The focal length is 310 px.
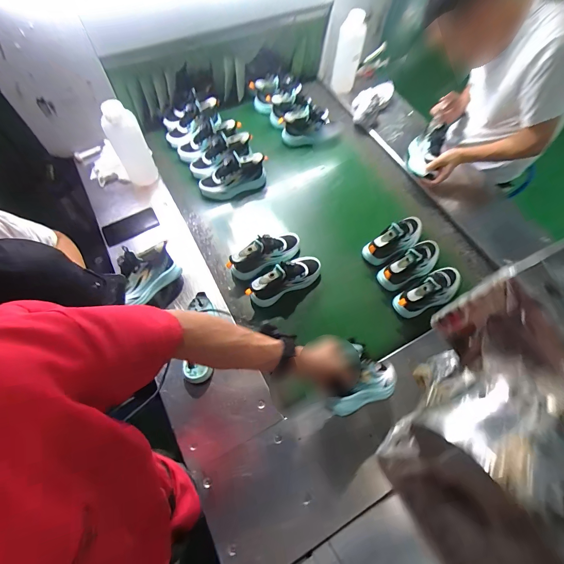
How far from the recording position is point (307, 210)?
3.704 feet

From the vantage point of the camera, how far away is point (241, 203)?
1036 millimetres

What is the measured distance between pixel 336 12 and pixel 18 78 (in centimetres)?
102.4

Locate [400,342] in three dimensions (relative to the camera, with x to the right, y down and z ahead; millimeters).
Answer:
(312, 159, 806)

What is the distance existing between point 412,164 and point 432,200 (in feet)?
0.470

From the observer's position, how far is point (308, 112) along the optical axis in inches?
42.27

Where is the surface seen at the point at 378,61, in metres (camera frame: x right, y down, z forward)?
(0.391, -0.893, 1.240)

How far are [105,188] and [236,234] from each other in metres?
0.457

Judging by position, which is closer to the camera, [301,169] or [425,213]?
[425,213]

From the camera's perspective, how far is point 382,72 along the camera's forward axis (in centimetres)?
126.1

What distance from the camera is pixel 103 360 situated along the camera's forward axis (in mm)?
249

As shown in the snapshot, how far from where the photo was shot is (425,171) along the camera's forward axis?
1.000m

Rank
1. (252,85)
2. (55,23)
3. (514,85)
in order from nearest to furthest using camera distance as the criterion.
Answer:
(55,23) → (514,85) → (252,85)

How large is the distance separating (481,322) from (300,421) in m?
0.587

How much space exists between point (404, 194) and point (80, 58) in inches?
42.25

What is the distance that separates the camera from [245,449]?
0.703m

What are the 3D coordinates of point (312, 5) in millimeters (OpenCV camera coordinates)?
(103, -925, 1026)

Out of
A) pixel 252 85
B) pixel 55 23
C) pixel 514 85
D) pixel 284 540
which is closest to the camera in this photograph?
pixel 284 540

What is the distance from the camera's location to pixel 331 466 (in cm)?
67.2

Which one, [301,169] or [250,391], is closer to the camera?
[250,391]

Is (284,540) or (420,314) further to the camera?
(420,314)

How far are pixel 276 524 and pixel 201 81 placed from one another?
4.446 ft

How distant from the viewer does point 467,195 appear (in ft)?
3.732
